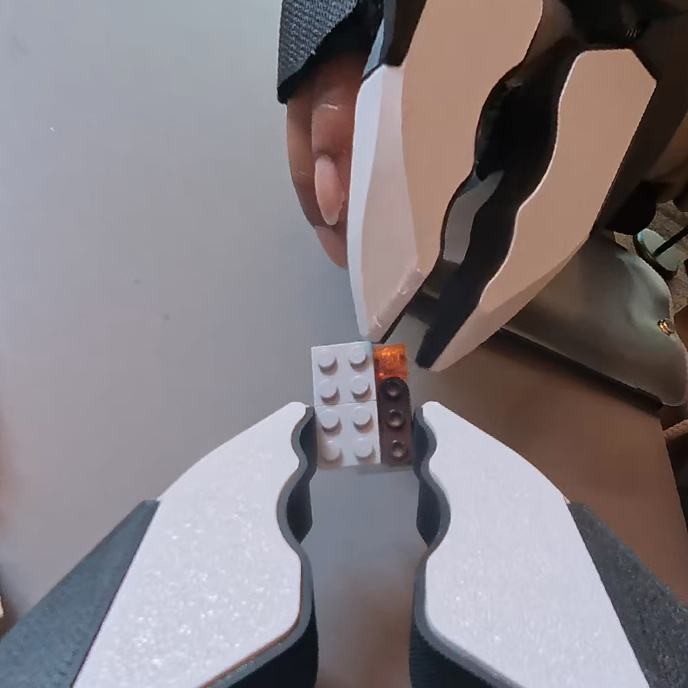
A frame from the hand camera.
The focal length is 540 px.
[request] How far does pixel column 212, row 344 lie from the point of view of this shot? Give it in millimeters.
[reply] 185 mm.
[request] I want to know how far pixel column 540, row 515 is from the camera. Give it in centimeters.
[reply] 8.7 cm.
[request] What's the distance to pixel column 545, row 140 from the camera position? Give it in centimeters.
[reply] 14.2 cm.
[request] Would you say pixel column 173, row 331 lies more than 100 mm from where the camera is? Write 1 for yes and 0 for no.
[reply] 1
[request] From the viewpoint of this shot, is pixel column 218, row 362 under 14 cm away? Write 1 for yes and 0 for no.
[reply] 0
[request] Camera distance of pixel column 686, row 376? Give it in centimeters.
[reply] 29.6 cm.
